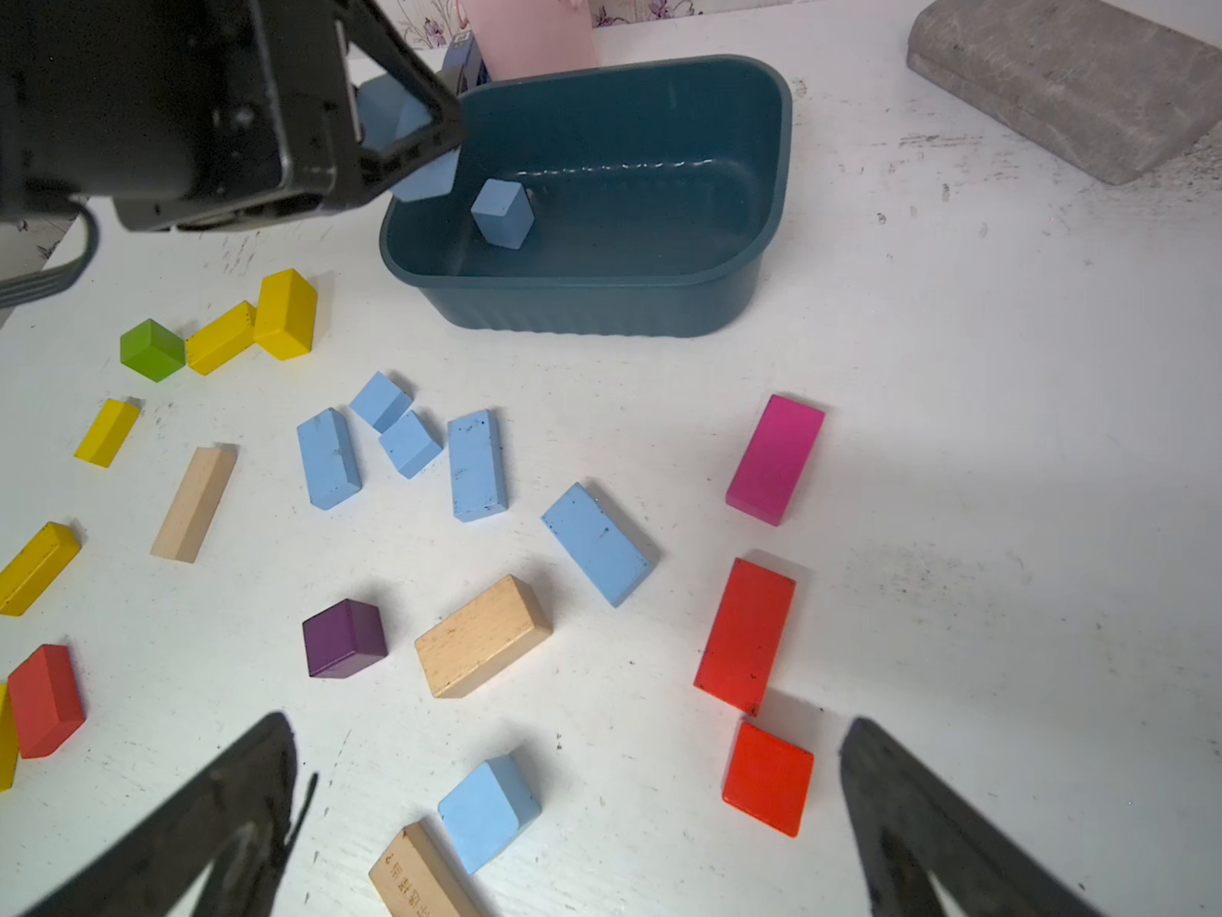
How long is the red square block @ [41, 684] at its longest point in cm? No need to be exact.

6

Width of the red square block @ [41, 684] please. I need it in cm. No need to be exact.

4

What is the true 3D distance from the dark teal plastic tub @ [646, 152] to the red square block @ [41, 684] in cm? No need to be exact.

52

